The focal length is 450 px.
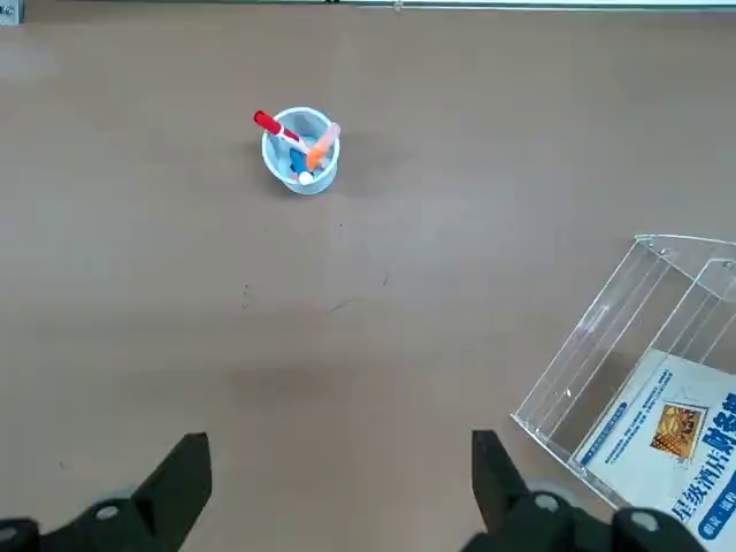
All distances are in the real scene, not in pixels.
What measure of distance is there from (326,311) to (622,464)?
403 mm

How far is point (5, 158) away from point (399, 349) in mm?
605

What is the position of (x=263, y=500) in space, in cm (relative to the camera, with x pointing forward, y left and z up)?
(63.1, 15.1, -31.8)

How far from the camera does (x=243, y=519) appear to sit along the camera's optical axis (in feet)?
2.070

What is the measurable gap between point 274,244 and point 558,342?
0.425m

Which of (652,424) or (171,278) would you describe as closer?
(652,424)

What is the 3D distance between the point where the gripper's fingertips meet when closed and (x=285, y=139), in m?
0.433

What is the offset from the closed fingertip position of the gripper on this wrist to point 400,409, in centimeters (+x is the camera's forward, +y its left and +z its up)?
(47.6, -5.3, -13.3)

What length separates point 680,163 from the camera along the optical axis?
630 millimetres

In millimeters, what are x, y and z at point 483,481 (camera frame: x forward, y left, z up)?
(124, -32, -57)

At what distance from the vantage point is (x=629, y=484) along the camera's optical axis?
47.8 centimetres

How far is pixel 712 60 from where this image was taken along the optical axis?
2.055 ft

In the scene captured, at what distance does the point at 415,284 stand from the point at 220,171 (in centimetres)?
31.4

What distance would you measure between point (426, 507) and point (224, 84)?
66.2cm

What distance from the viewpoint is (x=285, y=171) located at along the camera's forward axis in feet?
1.867

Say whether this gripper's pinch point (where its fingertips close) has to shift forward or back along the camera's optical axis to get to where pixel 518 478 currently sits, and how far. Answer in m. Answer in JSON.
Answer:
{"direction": "back", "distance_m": 0.046}

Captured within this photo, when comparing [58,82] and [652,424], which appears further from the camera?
[58,82]

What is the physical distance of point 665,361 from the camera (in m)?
0.524

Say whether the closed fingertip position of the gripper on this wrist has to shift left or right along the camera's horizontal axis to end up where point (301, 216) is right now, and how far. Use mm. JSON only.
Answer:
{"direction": "left", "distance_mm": 86}

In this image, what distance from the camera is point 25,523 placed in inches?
3.67

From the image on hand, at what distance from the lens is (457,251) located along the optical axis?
0.627m

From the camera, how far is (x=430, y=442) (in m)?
0.634

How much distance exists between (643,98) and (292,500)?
2.491ft

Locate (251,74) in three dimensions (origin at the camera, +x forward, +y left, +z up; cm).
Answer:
(61.3, 16.4, 28.2)
